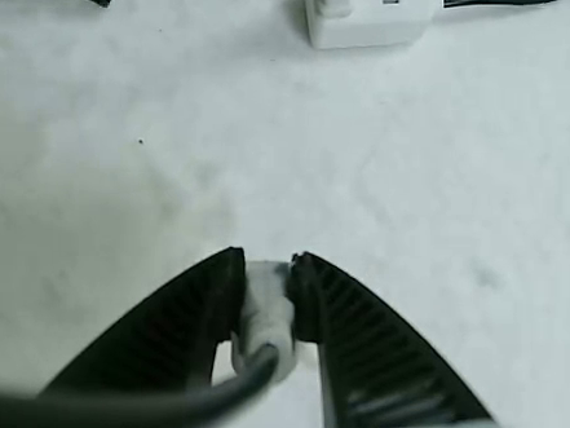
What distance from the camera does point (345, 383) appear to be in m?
0.095

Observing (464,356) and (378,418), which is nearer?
(378,418)

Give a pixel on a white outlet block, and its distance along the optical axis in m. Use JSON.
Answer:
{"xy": [376, 7], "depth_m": 0.227}

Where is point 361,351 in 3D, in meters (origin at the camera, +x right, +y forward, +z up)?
(0.013, 0.102, -0.023)

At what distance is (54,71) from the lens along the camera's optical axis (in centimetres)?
22.8

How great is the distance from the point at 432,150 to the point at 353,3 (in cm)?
6.6

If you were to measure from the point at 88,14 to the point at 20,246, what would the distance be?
0.098 metres

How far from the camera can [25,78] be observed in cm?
22.5

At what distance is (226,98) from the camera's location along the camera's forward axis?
0.764 feet

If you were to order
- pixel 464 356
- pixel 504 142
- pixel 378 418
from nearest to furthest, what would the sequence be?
pixel 378 418 → pixel 464 356 → pixel 504 142

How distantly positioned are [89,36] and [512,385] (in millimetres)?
208

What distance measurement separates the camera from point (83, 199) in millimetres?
215

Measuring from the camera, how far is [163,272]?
0.212 metres

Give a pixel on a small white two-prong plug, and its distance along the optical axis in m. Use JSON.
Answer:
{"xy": [263, 317], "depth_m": 0.121}

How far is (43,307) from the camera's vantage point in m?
0.204

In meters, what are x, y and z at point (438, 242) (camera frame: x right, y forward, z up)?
(0.059, 0.226, -0.011)

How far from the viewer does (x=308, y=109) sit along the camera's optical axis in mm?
236

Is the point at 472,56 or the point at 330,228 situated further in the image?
the point at 472,56

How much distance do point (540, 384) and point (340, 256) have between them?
8.4cm
